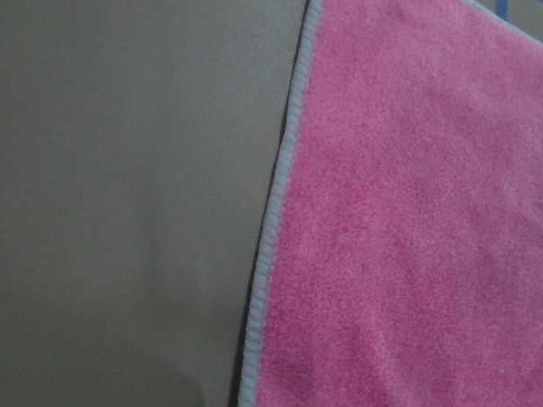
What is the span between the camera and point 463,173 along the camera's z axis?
0.22 m

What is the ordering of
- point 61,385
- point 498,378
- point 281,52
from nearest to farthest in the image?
point 61,385 < point 281,52 < point 498,378

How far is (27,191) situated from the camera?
144 mm

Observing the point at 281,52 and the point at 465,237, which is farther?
the point at 465,237

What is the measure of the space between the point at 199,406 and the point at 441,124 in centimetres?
17.7

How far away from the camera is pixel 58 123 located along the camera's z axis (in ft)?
0.49

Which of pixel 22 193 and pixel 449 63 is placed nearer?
pixel 22 193

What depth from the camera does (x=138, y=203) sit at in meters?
0.16

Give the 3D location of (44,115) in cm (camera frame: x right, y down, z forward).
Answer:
(-8.1, -3.1, 14.9)

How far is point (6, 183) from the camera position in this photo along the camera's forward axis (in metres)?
0.14

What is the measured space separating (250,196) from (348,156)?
52 millimetres

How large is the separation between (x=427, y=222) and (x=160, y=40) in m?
0.15

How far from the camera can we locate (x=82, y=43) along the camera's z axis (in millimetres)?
157

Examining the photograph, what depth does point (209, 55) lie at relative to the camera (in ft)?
0.58

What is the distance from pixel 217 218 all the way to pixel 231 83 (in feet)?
0.19

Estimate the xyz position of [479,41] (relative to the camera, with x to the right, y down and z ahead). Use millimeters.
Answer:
(118, -92, 241)

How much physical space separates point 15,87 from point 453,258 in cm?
20.4

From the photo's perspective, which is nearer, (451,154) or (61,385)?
(61,385)

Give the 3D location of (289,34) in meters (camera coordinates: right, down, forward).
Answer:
(0.008, -0.077, 0.195)

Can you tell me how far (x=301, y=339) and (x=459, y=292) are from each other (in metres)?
0.09

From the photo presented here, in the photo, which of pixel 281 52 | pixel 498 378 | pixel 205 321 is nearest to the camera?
pixel 205 321

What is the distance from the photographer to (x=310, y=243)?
0.18 m

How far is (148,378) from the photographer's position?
15.2 centimetres
